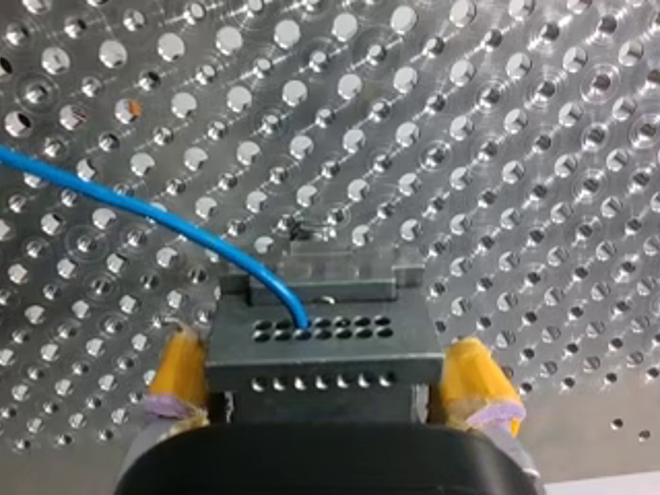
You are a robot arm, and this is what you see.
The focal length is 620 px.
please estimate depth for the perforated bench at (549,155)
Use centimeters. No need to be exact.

24 centimeters

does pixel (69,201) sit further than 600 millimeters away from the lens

No

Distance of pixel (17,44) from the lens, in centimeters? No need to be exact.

21 centimeters

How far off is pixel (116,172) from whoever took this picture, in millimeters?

235 millimeters

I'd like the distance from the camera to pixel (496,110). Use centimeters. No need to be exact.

23 centimeters

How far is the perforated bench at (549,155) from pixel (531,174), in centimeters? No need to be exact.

1 centimeter

